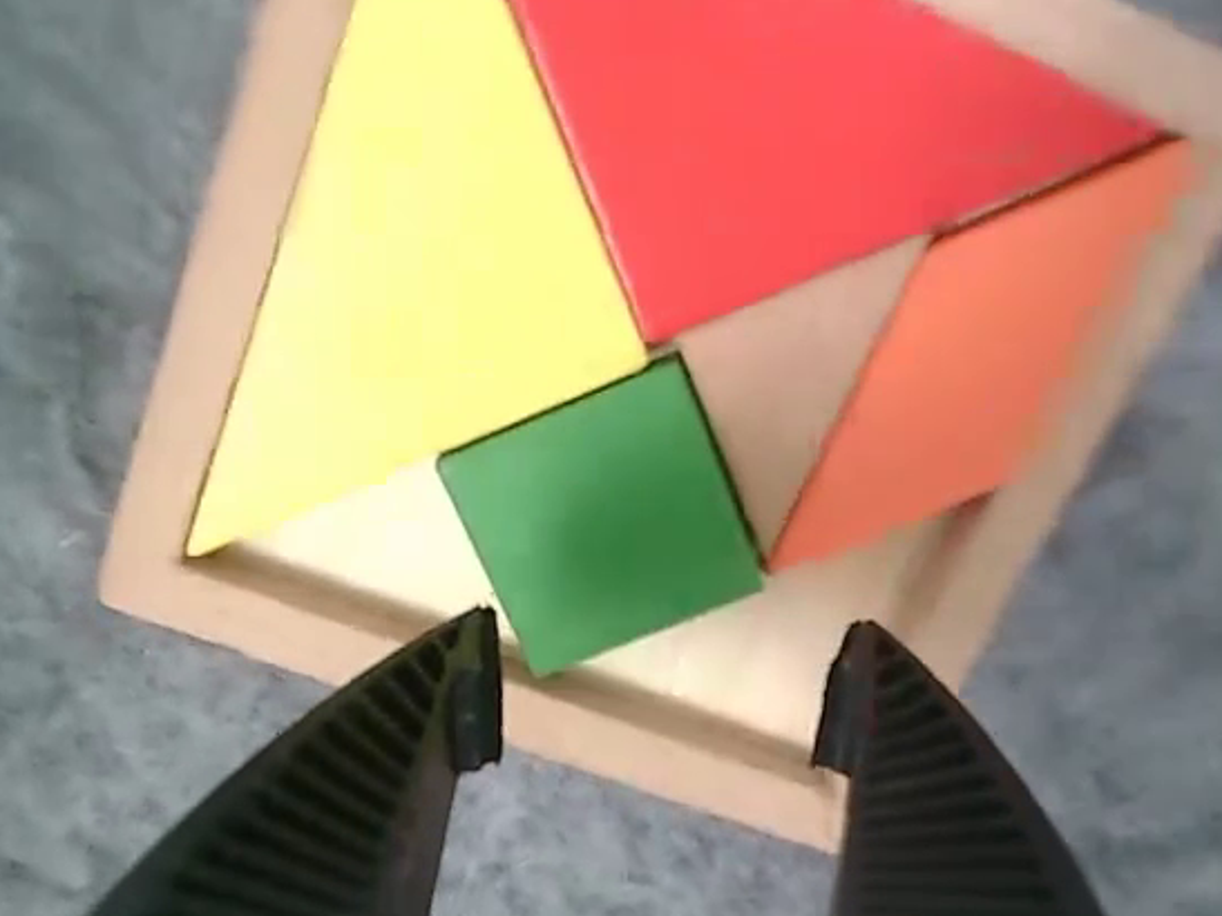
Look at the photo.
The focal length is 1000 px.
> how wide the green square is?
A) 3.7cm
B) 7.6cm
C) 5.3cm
A) 3.7cm
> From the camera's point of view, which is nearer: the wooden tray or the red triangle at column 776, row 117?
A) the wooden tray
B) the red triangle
B) the red triangle
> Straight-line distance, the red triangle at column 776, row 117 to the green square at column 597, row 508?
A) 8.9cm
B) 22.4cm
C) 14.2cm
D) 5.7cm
D) 5.7cm
